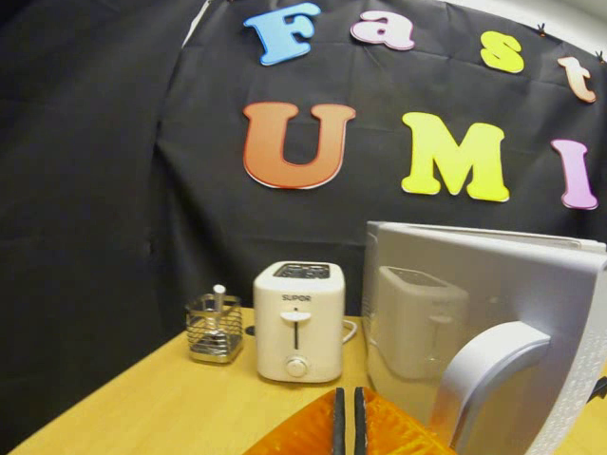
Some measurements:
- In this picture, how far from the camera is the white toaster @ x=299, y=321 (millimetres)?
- 366 mm
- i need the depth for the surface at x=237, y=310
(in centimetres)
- 48.8 cm
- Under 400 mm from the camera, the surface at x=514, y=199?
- no
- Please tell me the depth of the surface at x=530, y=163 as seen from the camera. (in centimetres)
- 76.9 cm
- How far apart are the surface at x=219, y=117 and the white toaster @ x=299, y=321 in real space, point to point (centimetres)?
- 74.2 cm
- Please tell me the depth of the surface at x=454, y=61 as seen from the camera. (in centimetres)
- 82.9 cm
